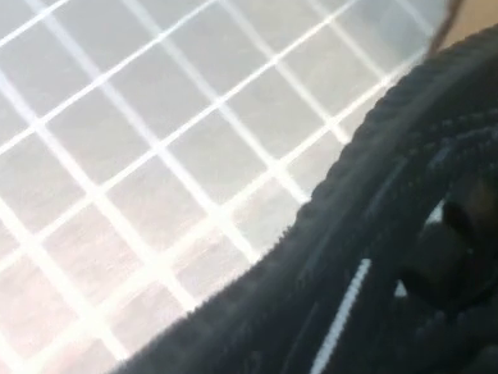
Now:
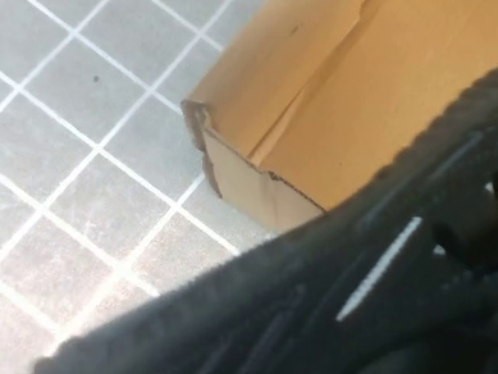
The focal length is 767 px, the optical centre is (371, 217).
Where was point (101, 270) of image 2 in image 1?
[315, 122]
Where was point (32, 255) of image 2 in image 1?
[260, 95]
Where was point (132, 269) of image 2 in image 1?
[339, 126]
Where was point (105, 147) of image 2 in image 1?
[333, 20]
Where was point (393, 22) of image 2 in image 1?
out of view
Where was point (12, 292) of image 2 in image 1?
[239, 122]
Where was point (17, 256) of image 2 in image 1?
[248, 94]
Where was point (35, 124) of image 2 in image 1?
out of view
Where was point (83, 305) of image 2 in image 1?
[296, 146]
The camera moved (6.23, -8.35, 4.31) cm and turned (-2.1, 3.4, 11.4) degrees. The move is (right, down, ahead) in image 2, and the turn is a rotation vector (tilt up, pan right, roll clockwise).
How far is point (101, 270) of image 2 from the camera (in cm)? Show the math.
In image 1: (315, 122)
Lens distortion: small
Without the rotation = (315, 122) rotated by (2.1, -3.4, -11.4) degrees = (248, 110)
Shift in y = 110 - 270 = -160 px
Pixels from centre = 110 - 217 = -107 px
Depth = (focal length * move down - pixels from centre * move ahead) / shift = (767 * (-8.35) - (-107) * 4.31) / (-160) = (-6404.45 - (-461.17)) / (-160) = -5943.28 / (-160) = 37.1 cm
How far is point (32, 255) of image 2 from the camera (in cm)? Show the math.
In image 1: (260, 95)
Lens distortion: small
Without the rotation = (260, 95) rotated by (2.1, -3.4, -11.4) degrees = (187, 94)
Shift in y = 94 - 255 = -161 px
Pixels from centre = 94 - 217 = -123 px
Depth = (focal length * move down - pixels from centre * move ahead) / shift = (767 * (-8.35) - (-123) * 4.31) / (-161) = (-6404.45 - (-530.13)) / (-161) = -5874.32 / (-161) = 36.5 cm
